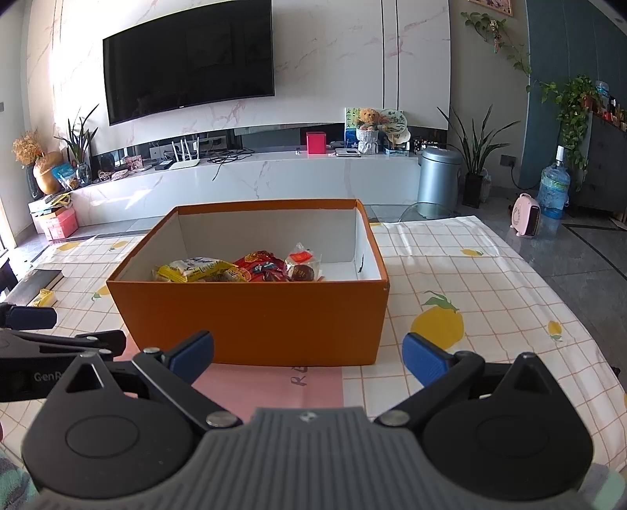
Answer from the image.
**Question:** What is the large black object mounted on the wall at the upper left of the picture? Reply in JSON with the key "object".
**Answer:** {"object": "television"}

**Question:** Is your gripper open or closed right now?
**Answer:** My gripper is open.

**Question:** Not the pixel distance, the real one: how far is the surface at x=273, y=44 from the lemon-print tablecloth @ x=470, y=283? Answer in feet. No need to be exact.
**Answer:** 6 ft

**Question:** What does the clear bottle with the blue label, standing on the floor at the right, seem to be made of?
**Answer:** Clear plastic

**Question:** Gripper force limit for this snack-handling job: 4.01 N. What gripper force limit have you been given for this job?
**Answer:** The gripper force limit is 4.01 N.

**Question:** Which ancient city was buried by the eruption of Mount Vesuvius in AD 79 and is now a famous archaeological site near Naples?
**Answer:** Pompeii was buried by the eruption of Mount Vesuvius in AD 79.

